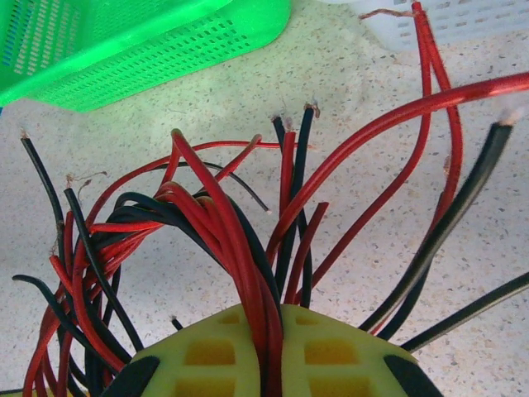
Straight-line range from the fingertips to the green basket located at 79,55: 27.4 cm.
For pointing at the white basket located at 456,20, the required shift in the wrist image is up.
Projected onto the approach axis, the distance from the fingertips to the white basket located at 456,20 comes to 15.2 cm.
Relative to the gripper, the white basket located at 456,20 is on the right.
